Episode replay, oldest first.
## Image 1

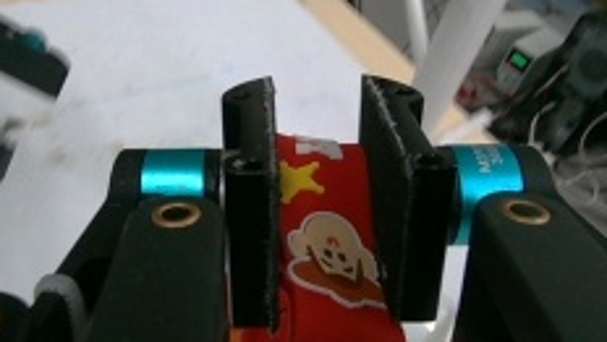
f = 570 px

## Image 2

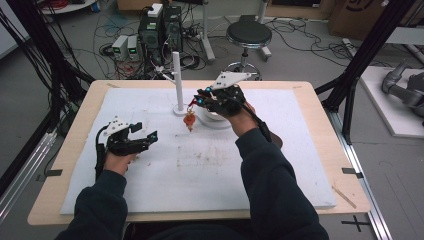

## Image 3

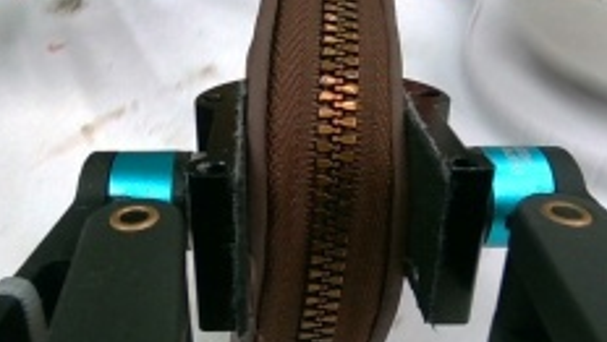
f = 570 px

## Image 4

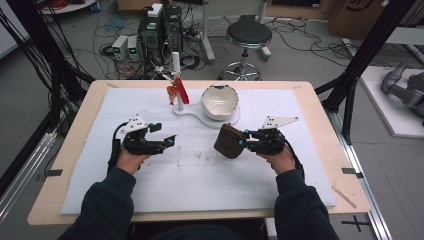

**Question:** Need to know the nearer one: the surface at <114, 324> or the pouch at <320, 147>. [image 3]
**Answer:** surface at <114, 324>

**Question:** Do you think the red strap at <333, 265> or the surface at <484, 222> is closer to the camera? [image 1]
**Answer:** surface at <484, 222>

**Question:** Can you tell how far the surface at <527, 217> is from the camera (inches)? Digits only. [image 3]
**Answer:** 3.0

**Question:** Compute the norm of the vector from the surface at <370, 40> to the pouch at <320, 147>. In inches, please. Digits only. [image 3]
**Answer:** 0.9

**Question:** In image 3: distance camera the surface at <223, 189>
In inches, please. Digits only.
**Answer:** 3.3

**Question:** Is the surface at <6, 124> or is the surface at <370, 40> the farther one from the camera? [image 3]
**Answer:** surface at <6, 124>

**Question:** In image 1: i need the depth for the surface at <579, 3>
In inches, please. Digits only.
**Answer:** 90.7

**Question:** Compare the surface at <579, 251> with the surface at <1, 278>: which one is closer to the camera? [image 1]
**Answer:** surface at <579, 251>

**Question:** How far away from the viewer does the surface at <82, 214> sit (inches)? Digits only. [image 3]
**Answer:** 3.2

